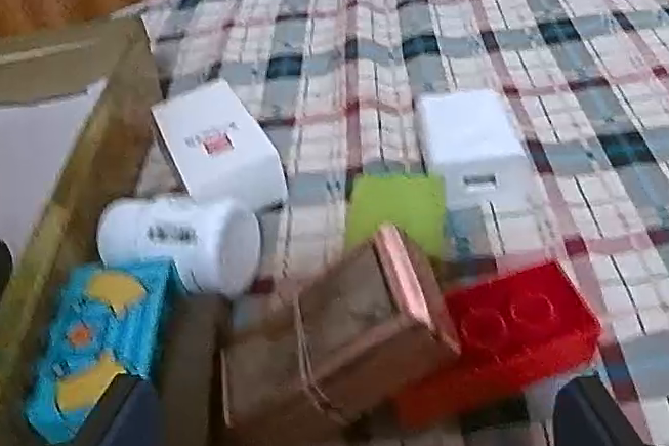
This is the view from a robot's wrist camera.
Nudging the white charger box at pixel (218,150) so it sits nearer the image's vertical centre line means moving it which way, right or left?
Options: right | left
right
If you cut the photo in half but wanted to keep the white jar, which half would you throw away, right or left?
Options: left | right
right
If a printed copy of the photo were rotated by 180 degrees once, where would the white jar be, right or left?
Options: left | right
right
